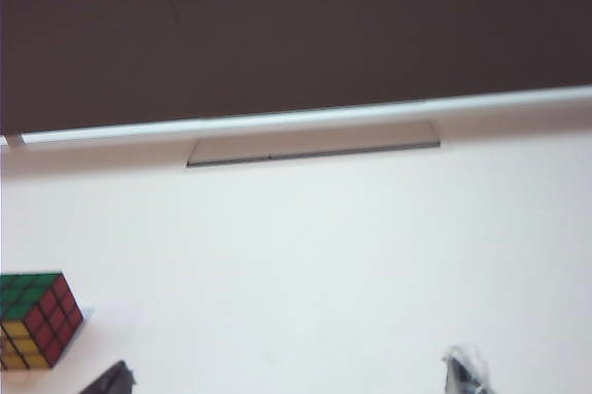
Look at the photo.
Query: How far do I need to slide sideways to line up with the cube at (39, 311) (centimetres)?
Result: left 23.1 centimetres
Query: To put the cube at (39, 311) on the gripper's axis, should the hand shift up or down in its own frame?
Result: down
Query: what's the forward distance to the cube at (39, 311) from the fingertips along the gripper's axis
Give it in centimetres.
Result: 20.0 centimetres
